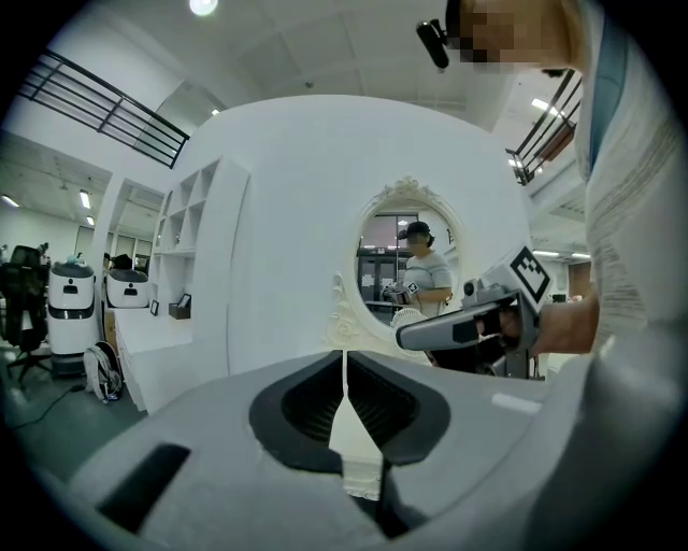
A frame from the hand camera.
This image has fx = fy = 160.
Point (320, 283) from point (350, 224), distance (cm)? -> 30.7
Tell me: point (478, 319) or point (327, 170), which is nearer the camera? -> point (478, 319)
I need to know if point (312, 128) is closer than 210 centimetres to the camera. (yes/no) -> yes
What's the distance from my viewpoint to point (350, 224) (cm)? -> 73.1
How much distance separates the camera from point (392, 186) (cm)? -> 65.3
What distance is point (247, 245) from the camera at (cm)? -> 90.2
